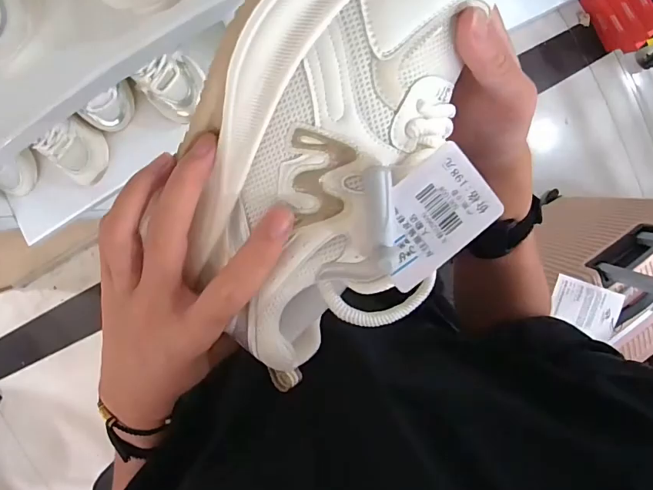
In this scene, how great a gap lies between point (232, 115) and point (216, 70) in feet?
0.072

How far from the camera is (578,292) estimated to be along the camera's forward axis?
81.0 centimetres

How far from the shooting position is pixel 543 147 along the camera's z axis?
1.454 metres

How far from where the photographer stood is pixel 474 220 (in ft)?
0.662

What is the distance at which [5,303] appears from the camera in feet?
4.250

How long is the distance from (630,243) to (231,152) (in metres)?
0.905

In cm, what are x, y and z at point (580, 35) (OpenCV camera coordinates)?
(100.5, -75.5, 147.6)

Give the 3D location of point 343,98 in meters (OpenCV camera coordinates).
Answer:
(0.008, -0.061, 0.191)

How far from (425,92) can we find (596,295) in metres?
0.782

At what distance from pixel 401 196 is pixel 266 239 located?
62mm

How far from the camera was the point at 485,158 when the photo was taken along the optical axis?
10.54 inches

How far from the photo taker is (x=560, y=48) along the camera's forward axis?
60.89 inches

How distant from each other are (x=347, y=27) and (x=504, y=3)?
151.3 centimetres

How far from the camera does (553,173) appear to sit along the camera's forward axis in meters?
1.483

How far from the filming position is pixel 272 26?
18.3 centimetres

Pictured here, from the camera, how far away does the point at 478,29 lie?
0.592 ft

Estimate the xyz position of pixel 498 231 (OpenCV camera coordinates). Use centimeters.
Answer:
(12.3, -0.8, 32.0)

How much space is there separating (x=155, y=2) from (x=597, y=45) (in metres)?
1.815
